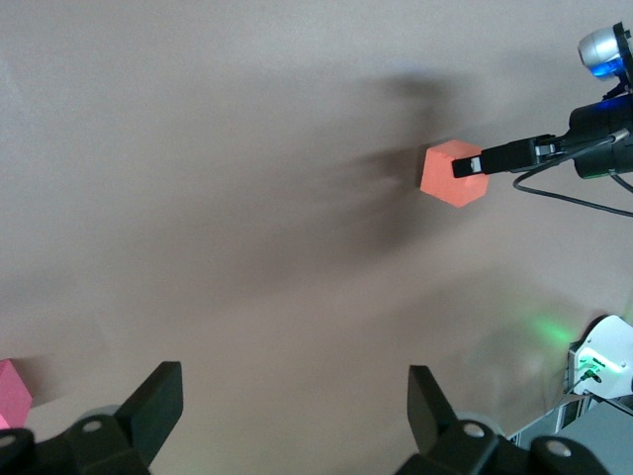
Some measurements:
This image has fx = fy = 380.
Say whether the block at column 458, row 192 is less than 6.7 inches from the pincer tips. Answer in JSON.
=> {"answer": false}
